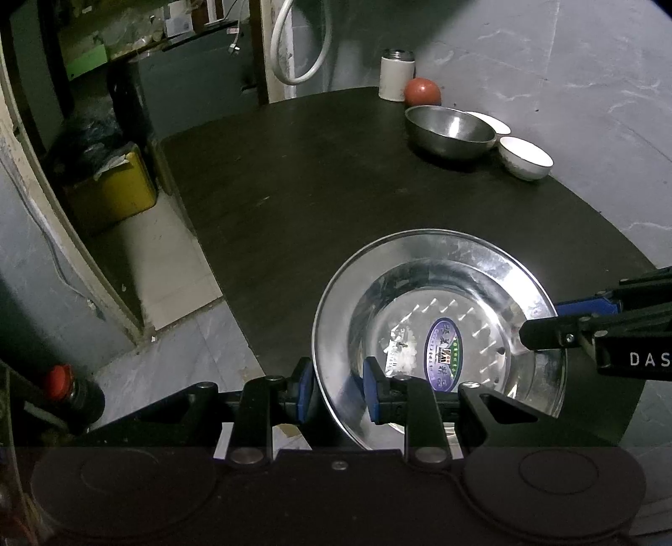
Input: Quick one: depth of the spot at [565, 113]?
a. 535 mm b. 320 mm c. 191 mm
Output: b.
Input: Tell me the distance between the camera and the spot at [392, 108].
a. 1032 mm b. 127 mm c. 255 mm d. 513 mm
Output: d.
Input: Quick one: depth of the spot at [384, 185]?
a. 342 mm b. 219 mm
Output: a.
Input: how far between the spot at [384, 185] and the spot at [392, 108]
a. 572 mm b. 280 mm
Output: b.
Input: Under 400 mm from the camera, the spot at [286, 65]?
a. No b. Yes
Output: a.
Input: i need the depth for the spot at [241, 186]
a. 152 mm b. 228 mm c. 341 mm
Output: c.
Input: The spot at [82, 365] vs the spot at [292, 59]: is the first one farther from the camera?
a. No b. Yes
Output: b.
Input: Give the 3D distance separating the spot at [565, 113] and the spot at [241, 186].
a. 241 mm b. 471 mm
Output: b.
